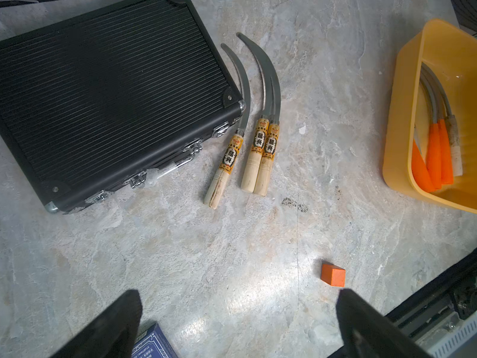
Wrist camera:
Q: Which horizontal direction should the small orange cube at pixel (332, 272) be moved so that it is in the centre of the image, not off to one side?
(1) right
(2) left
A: 2
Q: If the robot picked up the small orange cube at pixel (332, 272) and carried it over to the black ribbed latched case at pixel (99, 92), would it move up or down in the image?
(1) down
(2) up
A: 2
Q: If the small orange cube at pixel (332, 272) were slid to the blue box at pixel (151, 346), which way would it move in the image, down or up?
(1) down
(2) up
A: 1
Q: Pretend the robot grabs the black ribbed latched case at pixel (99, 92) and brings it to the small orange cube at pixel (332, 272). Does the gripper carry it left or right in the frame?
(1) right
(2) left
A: 1
